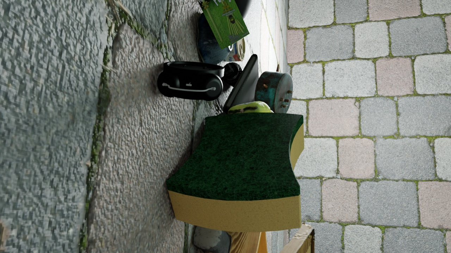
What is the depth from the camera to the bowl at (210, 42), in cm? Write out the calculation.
Edge pixels: (198, 19), (228, 54)
True size parallel to the image plane ≈ 9.3 cm
Size in pixels = √((228 − 198)² + (54 − 19)²) = 46 px
Focal length ≈ 320 px
Distance from the camera = focal length × true size / size in pixels = 320 × 9.3 / 46 = 64.7 cm
